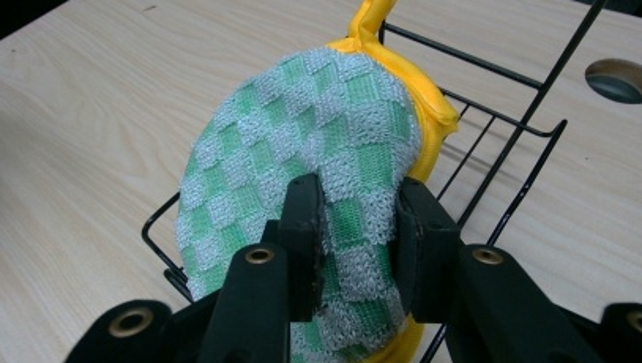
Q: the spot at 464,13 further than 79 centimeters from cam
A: no
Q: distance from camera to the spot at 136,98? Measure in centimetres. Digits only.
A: 31
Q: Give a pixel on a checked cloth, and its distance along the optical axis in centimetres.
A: 305,158, 11 centimeters
